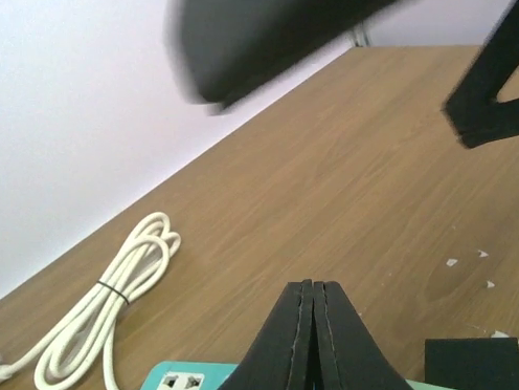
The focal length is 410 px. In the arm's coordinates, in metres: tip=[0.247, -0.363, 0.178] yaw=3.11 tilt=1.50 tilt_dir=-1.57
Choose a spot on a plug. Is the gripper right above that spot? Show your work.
Plug: pixel (478, 372)
Spot straight below the gripper: (313, 308)
Gap right in the picture: about 0.038 m
Gap up in the picture: about 0.055 m (measured parallel to the ground, though from here the point appears below the landing spot)
Picture right, in the arm's axes = (cos(yaw), sin(yaw)) = (cos(3.11), sin(3.11)) = (-1.000, 0.032)
Picture up, in the arm's axes = (-sin(yaw), cos(yaw)) = (-0.032, -1.000)
Move = gap right * picture right + gap up * picture up = 0.038 * (-1.000, 0.032) + 0.055 * (-0.032, -1.000) = (-0.040, -0.054) m
Target = tip + move = (0.247, -0.363) + (-0.040, -0.054) = (0.207, -0.417) m
Length of the move = sqrt((-0.040)^2 + (-0.054)^2) = 0.067 m
Lined up (within 0.02 m)? 0.067 >= 0.02, so no
